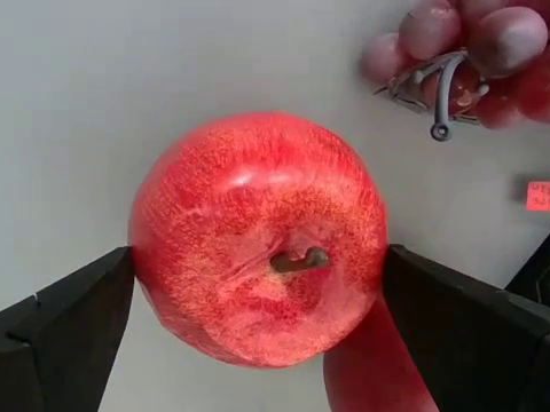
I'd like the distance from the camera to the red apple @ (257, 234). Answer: 3.5 in
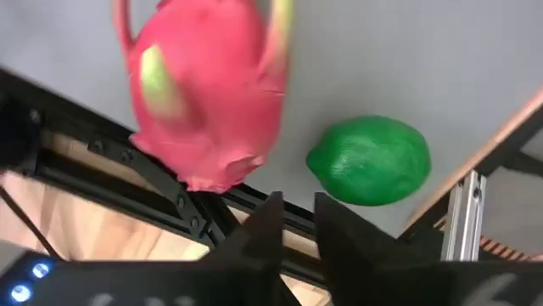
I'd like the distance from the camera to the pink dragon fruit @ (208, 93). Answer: 5.0 in
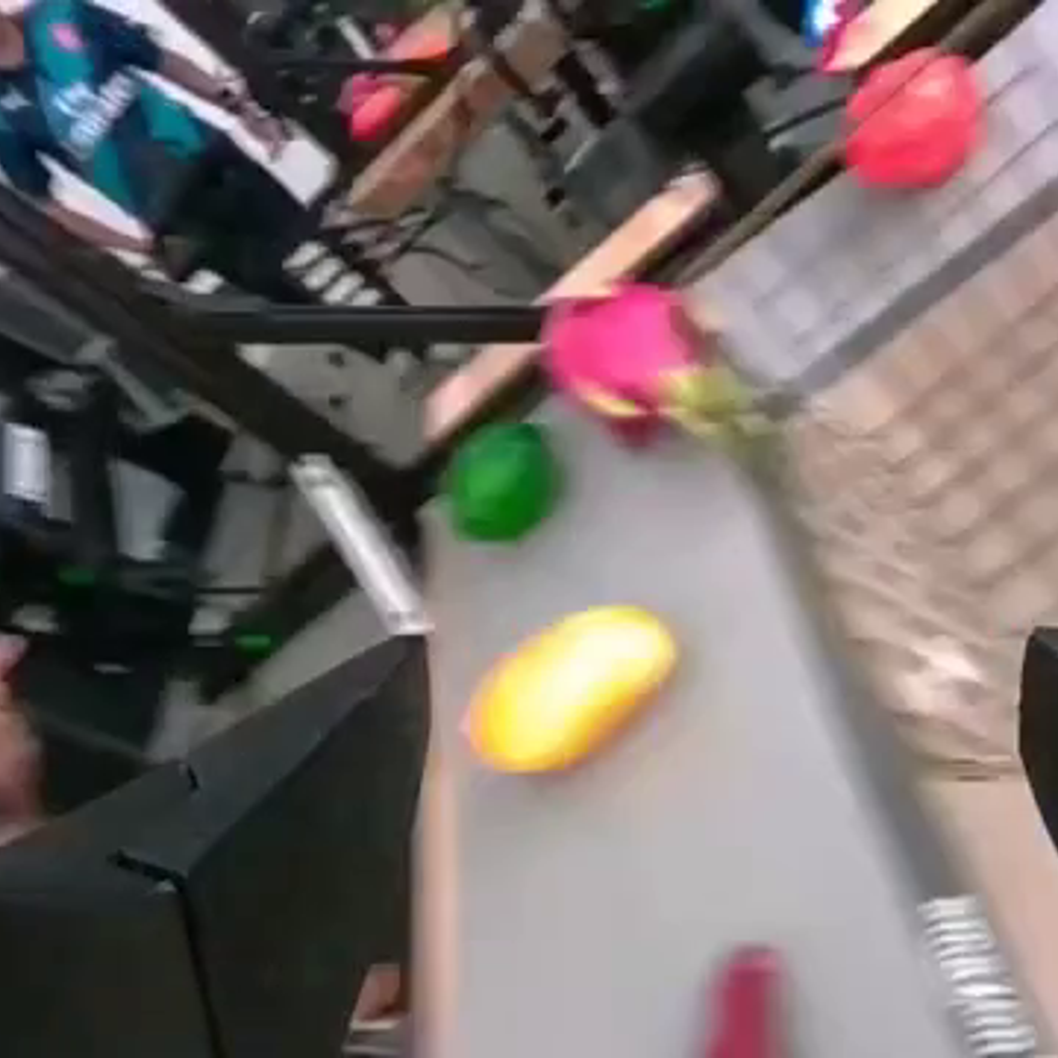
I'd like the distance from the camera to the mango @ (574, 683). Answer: 18.1 in
